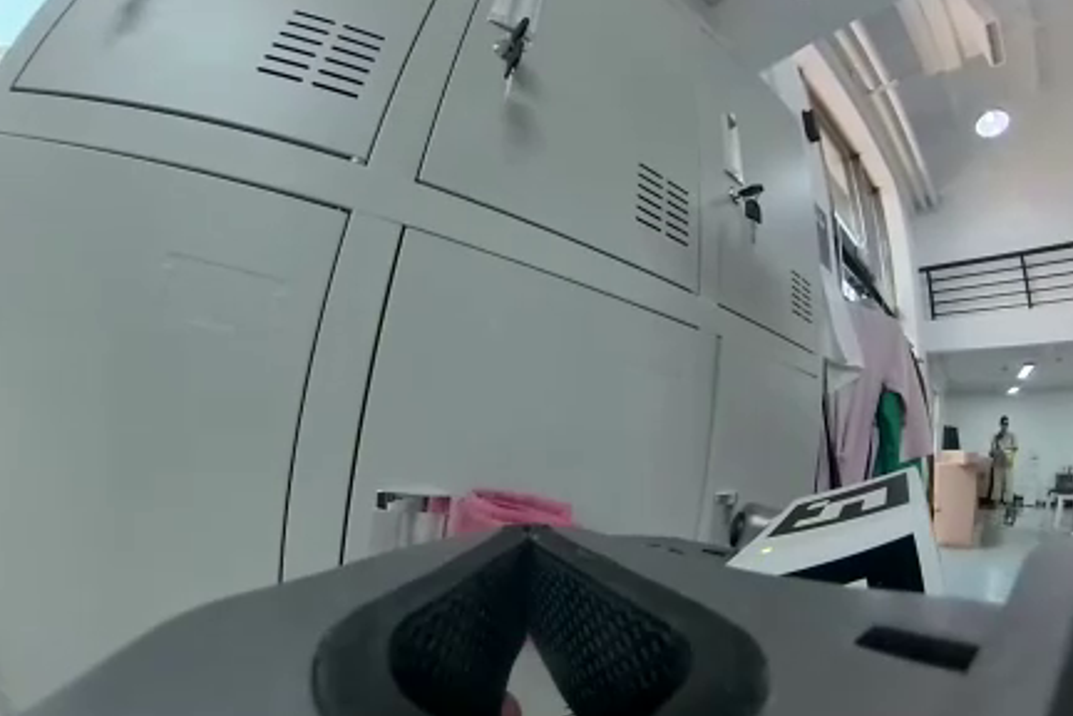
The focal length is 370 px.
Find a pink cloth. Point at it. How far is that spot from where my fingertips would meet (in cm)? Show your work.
Where the fingertips would meet: pixel (541, 521), depth ≈ 11.0 cm
Pink cloth: pixel (480, 510), depth ≈ 19.4 cm
Forward = object depth - fingertip depth = 19.4 - 11.0 = 8.4 cm
Right of the fingertips ≈ -2.7 cm
Down from the fingertips ≈ 3.5 cm
Straight-line distance = √(forward² + right² + down²) = √(8.4² + (-2.7)² + 3.5²) = 9.5 cm
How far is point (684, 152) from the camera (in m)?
0.334
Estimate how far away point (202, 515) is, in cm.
14.5
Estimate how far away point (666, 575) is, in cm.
7.9
